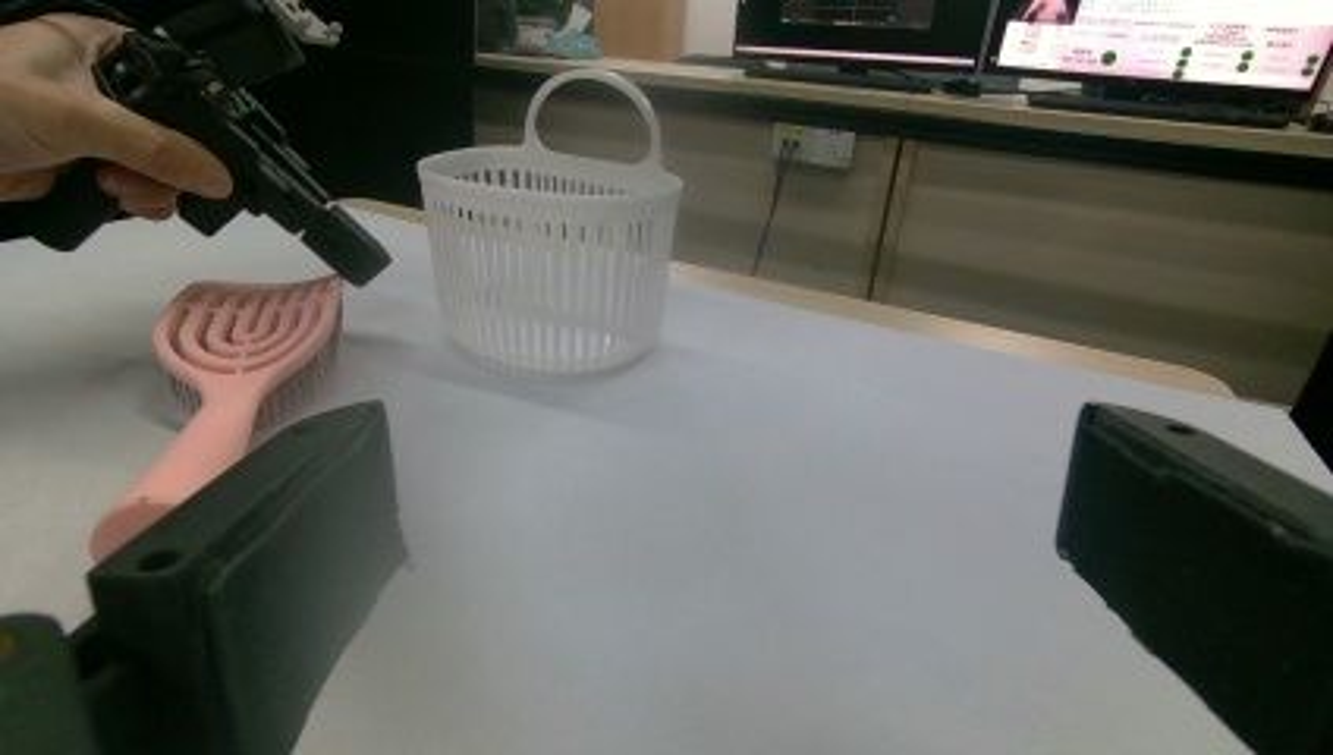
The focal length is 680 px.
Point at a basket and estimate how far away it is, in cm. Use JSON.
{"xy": [551, 224], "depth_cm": 31.1}
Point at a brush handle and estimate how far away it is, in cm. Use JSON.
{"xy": [209, 445], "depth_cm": 23.1}
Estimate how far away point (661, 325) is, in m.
0.419
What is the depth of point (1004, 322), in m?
1.457
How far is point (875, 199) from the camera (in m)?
1.446
